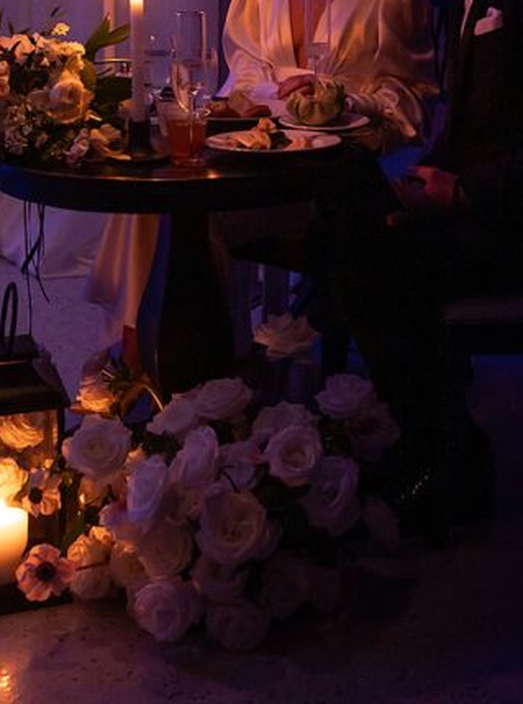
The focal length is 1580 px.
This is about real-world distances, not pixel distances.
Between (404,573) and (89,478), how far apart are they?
576 mm

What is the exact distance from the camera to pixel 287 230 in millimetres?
3429

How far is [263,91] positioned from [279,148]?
669mm

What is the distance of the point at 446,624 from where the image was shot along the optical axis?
8.48 ft

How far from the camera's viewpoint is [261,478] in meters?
2.52

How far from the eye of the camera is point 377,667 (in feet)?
8.06

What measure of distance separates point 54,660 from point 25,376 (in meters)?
0.44

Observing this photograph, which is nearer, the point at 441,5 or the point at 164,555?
the point at 164,555

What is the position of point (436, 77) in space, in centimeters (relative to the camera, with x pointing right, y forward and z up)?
(41, 361, 63)

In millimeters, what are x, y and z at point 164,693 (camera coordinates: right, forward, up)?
(-143, 2382, -499)

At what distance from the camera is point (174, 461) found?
251cm

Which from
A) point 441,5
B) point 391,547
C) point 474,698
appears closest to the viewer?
point 474,698

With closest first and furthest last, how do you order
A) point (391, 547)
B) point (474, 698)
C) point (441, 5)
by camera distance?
1. point (474, 698)
2. point (391, 547)
3. point (441, 5)

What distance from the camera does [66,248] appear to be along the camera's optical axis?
4.76 meters

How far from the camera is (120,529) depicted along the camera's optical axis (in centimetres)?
248

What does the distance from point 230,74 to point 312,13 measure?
329 millimetres

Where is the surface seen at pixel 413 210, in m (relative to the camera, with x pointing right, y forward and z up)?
(0.28, 2.84, 0.25)

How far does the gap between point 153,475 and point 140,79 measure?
2.39ft

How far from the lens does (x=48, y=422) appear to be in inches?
102

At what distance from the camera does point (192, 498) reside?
2.48 metres

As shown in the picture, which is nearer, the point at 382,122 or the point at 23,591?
the point at 23,591

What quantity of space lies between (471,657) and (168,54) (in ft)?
3.85
